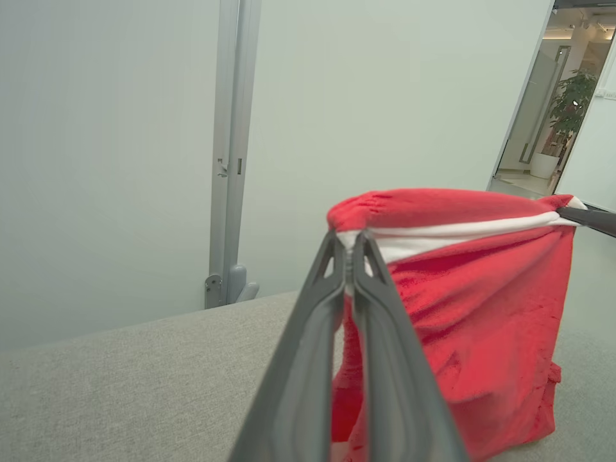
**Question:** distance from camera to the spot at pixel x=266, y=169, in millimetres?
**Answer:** It's about 715 millimetres away.

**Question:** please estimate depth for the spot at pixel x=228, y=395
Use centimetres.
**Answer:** I'd say 31.3 centimetres.

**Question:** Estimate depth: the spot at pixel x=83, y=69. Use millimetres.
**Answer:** About 489 millimetres from the camera.

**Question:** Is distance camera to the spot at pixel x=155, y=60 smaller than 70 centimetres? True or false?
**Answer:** true

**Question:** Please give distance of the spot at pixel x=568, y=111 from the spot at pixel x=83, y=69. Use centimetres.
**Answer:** Estimated: 483.5 centimetres.

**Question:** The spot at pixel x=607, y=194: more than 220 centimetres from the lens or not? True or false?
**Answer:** true

